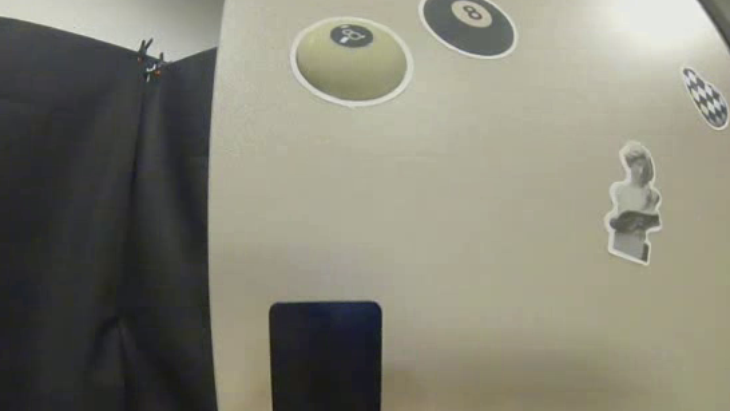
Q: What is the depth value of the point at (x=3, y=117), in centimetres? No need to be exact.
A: 34 cm.
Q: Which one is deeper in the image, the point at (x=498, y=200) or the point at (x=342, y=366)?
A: The point at (x=498, y=200).
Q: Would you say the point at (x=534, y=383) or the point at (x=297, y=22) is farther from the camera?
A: The point at (x=297, y=22).
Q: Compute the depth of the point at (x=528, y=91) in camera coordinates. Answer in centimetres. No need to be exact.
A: 16 cm.
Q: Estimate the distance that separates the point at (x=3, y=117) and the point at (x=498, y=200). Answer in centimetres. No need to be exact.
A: 50 cm.
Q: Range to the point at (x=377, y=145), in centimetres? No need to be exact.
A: 15 cm.
